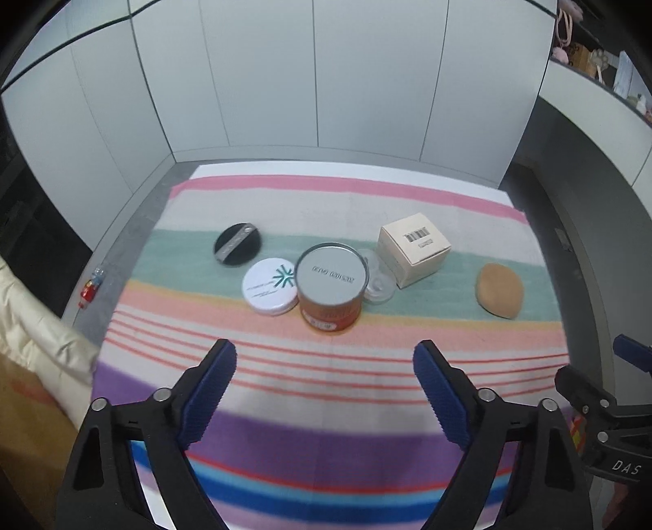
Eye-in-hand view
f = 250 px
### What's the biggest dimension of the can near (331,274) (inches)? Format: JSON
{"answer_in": 2.9}

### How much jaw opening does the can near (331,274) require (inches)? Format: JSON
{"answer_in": 2.0}

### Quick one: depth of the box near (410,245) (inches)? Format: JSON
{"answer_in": 8.5}

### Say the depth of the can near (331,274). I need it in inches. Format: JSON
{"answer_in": 7.3}

